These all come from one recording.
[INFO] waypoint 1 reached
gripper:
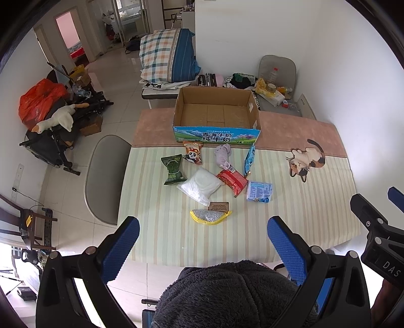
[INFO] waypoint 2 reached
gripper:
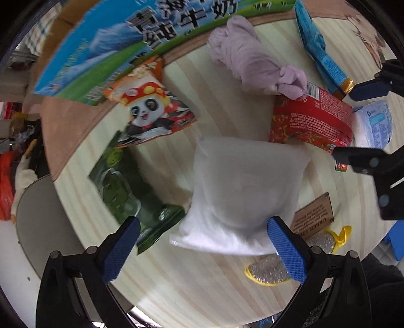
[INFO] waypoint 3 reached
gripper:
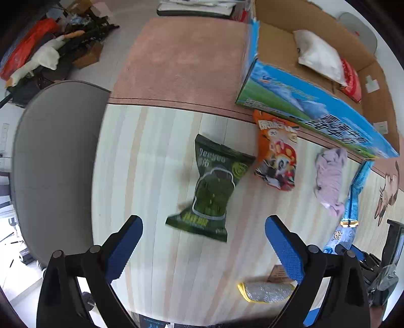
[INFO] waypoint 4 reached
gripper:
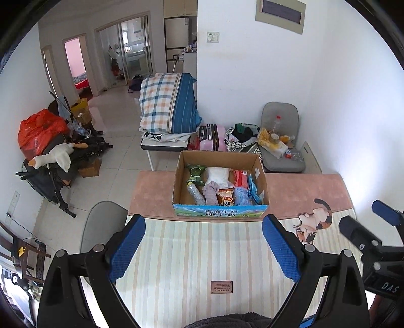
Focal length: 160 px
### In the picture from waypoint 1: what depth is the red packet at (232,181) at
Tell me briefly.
Looks like 554 millimeters.

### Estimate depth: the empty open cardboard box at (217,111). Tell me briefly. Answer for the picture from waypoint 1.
It's 724 millimeters away.

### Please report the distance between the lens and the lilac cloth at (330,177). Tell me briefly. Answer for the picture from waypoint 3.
I'd estimate 205 millimeters.

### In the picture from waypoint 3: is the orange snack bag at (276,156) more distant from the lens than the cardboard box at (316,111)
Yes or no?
Yes

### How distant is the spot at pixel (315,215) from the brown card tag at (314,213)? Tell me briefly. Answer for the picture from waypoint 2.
Somewhere around 3 millimeters.

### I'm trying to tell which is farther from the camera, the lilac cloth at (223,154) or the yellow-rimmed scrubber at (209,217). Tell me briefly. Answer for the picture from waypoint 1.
Farther: the lilac cloth

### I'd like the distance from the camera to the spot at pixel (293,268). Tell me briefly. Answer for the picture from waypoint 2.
67 millimeters, roughly.

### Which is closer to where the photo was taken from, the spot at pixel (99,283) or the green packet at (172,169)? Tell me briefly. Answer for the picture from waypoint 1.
Should be the spot at pixel (99,283).

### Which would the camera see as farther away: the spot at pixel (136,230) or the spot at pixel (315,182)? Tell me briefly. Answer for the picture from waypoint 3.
The spot at pixel (315,182) is further.

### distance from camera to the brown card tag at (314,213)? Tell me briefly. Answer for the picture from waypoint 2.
About 165 millimeters.

